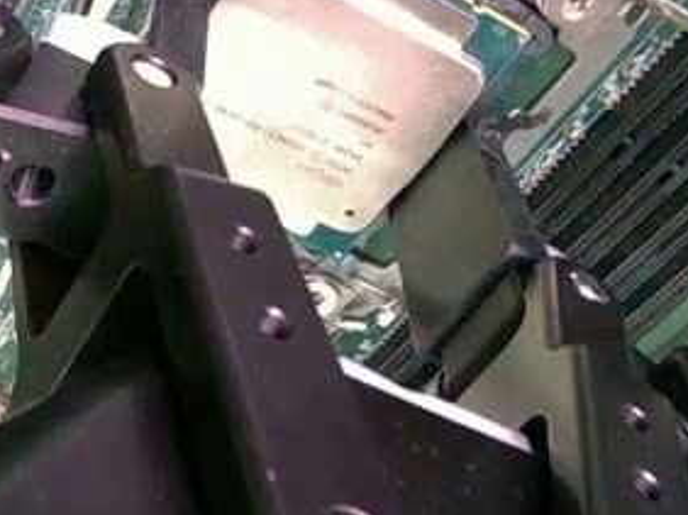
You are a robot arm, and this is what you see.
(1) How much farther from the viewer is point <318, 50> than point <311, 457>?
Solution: 0.071m.
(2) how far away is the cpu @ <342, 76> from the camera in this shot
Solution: 0.143m.
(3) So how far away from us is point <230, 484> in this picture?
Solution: 0.066m.
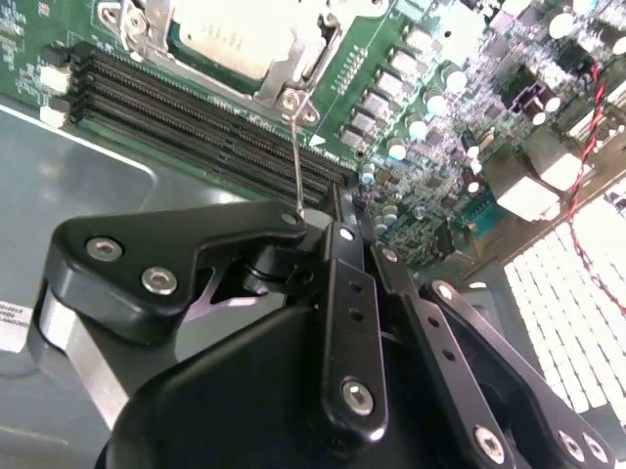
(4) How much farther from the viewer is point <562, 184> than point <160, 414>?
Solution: 0.116m.
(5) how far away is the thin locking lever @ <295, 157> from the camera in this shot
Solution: 0.195m.
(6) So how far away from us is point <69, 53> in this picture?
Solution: 0.158m.
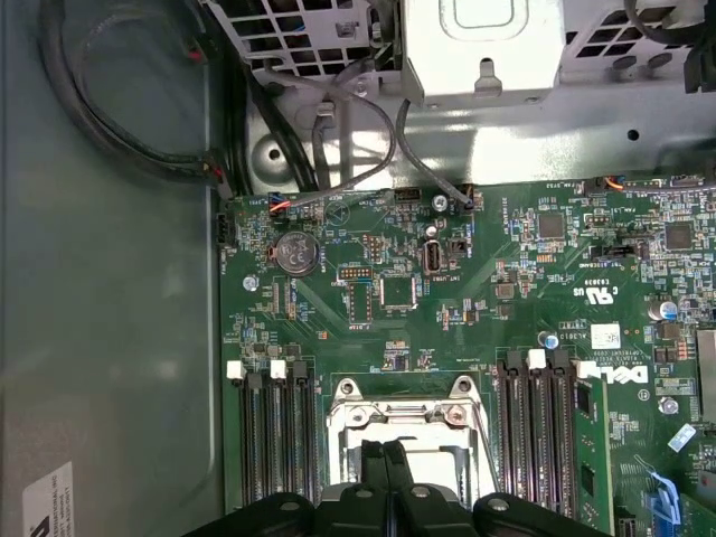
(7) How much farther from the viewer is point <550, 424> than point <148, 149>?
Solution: 0.053m.
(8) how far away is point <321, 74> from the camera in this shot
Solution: 0.227m.
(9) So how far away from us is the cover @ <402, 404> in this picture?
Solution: 0.207m.
